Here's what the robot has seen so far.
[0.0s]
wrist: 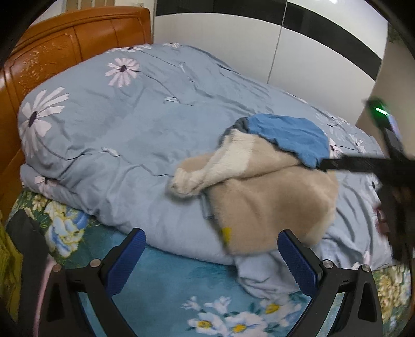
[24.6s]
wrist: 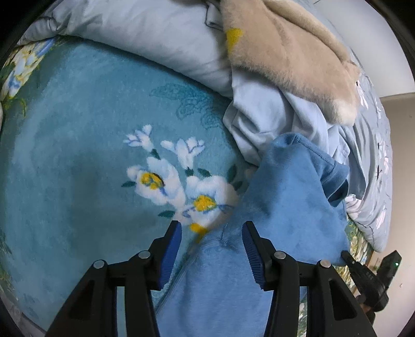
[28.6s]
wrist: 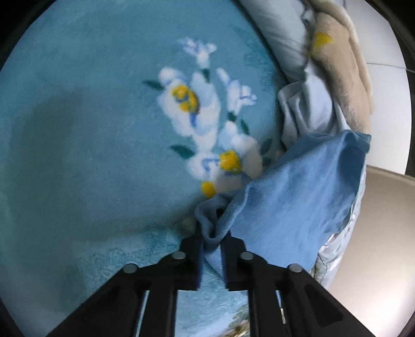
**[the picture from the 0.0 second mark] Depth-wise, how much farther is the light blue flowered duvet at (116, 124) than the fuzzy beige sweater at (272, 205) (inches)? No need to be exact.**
Around 6in deeper.

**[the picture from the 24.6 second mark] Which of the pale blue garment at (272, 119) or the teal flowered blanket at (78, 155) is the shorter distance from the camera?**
Should be the teal flowered blanket.

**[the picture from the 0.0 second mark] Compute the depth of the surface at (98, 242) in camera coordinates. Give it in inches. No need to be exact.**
Maybe 11in.

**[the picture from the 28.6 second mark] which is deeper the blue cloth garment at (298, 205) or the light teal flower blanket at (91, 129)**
The blue cloth garment is more distant.

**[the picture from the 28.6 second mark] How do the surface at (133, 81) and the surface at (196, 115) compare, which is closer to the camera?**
The closer one is the surface at (133, 81).

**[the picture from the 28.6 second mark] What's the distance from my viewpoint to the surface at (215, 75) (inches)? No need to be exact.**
I'd estimate 5in.

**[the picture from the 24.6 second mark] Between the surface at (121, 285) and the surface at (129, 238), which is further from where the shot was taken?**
The surface at (129, 238), by depth.

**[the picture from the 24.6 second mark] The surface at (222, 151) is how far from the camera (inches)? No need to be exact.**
I'd say 9in.

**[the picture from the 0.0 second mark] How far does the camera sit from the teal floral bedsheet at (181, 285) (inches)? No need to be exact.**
It's roughly 10in from the lens.

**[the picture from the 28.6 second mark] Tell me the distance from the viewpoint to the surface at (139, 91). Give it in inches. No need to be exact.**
About 4in from the camera.

